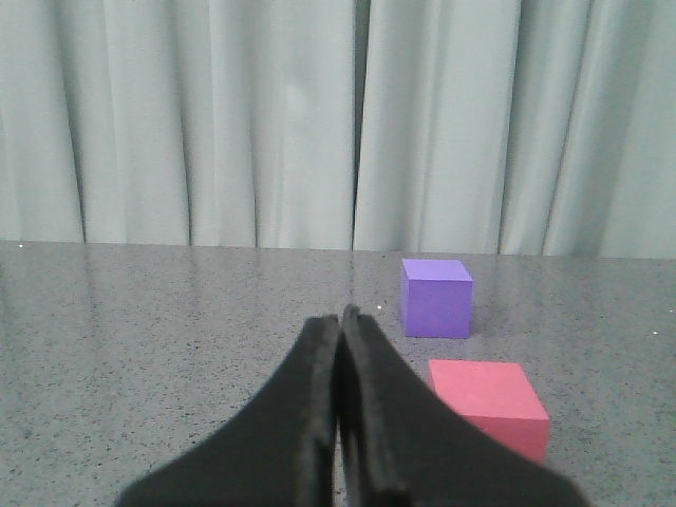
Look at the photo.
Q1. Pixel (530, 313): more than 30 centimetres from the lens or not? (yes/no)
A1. Yes.

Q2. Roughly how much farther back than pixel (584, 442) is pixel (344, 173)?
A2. 38.1 centimetres.

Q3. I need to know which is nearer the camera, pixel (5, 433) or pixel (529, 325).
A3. Pixel (5, 433).

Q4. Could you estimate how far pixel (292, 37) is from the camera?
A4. 69.7 centimetres.

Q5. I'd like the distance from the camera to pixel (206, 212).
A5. 77.0 centimetres.

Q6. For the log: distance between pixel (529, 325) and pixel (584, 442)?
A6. 18.1 centimetres.

